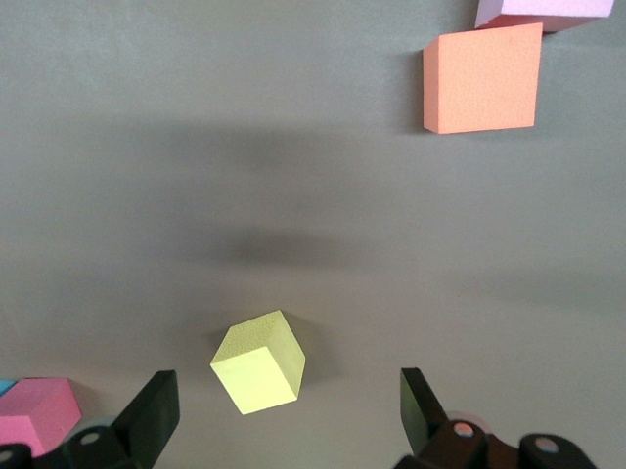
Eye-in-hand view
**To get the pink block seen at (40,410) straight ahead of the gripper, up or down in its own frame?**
down

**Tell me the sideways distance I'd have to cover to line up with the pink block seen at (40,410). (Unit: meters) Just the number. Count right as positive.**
-0.286

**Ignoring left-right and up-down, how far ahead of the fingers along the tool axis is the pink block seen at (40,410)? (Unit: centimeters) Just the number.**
23.1

